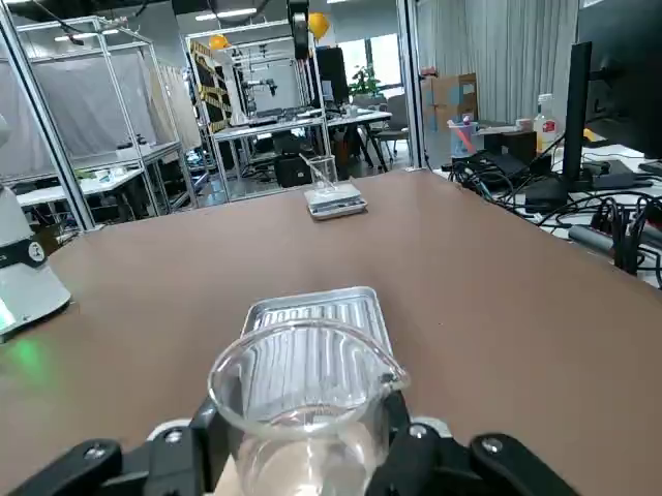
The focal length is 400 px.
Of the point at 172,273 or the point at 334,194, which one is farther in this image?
the point at 334,194

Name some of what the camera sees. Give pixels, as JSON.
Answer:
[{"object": "beaker", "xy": [301, 397]}]

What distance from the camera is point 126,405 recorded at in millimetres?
480

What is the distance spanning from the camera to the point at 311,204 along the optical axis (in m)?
1.073

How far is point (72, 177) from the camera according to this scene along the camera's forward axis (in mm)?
1282

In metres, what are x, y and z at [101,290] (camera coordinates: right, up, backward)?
(-0.480, -0.086, -0.828)

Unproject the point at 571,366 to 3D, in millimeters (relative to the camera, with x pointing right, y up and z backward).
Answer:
(258, -126, -428)

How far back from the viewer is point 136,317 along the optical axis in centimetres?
68.9

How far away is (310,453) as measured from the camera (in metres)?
0.138

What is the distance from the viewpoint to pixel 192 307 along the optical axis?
0.694m

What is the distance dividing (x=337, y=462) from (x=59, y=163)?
4.727ft

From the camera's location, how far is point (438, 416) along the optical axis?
393 mm

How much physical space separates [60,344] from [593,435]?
73.1 centimetres

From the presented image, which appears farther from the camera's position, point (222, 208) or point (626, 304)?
point (222, 208)

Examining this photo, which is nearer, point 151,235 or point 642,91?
point 642,91

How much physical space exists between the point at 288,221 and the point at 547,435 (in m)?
0.820

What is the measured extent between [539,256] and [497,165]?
491 mm

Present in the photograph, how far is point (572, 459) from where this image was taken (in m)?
0.330
